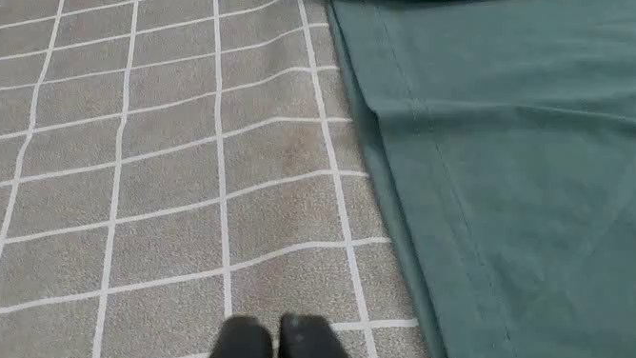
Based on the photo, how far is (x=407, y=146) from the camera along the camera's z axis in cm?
36.0

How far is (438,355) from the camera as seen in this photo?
0.279 meters

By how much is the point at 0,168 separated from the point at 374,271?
0.626 feet

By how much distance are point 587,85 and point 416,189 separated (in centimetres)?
9.4

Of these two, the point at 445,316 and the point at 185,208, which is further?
the point at 185,208

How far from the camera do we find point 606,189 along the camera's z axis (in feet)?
1.068

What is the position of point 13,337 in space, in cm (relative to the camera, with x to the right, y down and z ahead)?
(-11.2, 5.8, 31.1)

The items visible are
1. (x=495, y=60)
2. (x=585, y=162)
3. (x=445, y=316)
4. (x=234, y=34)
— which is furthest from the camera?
(x=234, y=34)

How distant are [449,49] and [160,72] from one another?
145 mm

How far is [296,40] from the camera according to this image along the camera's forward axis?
435 millimetres

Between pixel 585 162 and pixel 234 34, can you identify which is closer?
pixel 585 162

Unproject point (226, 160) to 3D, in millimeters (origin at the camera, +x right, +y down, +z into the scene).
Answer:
(-40, -8, 370)

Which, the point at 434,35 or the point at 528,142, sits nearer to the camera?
the point at 528,142

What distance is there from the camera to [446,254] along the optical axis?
311 mm

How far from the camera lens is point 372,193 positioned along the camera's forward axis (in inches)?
13.50

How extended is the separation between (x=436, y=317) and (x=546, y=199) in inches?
2.73

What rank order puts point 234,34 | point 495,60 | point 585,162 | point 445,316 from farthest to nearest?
point 234,34
point 495,60
point 585,162
point 445,316

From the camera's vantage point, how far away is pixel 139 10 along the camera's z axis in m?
0.492

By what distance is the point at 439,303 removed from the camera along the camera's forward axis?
0.294m

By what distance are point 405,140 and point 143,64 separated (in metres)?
0.158

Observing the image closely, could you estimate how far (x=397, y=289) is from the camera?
0.303 m

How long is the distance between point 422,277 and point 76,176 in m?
0.166

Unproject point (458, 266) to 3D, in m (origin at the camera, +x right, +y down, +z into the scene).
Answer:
(0.049, 0.030, 0.306)
